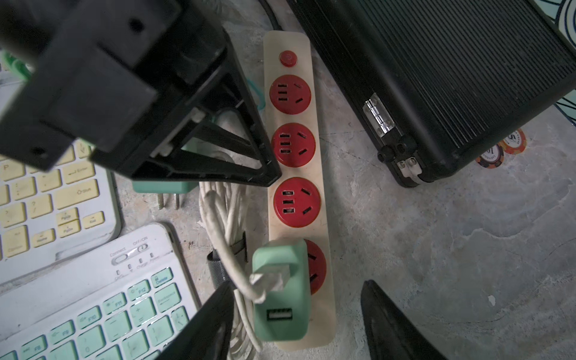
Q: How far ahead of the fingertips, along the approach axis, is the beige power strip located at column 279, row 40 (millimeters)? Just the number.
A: 167
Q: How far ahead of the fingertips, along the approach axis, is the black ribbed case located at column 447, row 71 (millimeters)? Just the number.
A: 129
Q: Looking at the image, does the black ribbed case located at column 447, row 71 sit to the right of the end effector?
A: Yes
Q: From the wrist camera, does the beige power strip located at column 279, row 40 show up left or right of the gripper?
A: left
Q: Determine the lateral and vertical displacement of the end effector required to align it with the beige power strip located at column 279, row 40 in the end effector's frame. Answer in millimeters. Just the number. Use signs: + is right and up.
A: [-15, 111]
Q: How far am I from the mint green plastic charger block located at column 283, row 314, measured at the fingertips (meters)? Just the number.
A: 0.010
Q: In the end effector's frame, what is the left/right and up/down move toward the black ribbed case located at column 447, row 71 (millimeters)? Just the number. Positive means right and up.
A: [128, 86]
